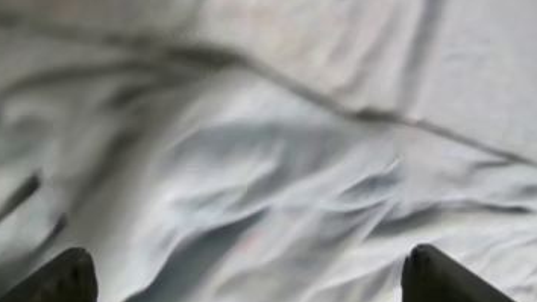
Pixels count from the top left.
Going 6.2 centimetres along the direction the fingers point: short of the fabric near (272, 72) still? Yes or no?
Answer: yes
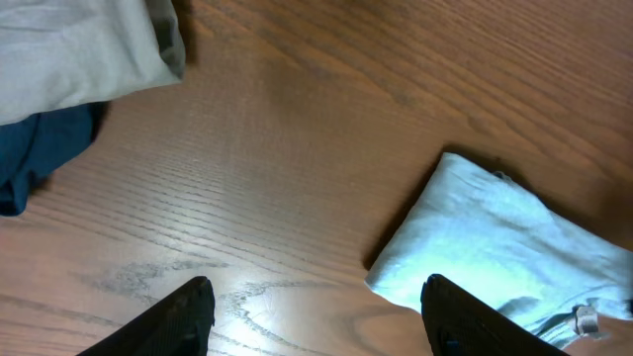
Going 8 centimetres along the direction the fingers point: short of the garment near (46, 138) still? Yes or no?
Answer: yes
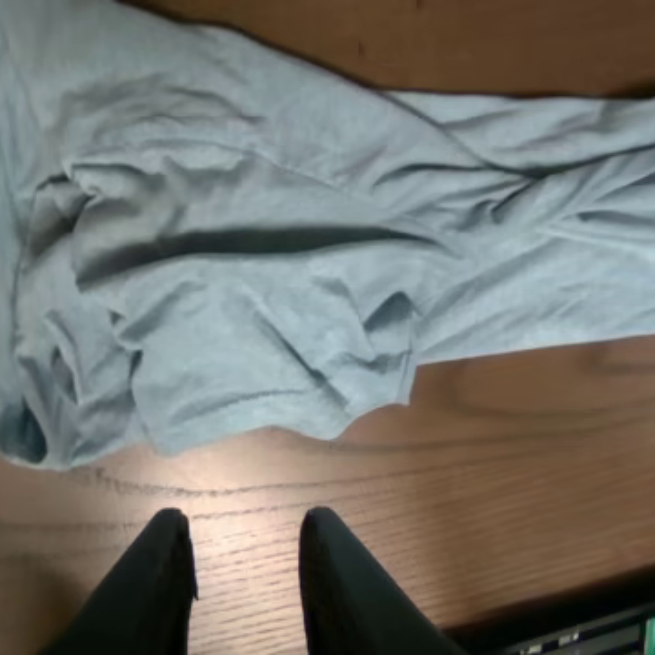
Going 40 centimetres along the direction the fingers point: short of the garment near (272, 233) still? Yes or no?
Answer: no
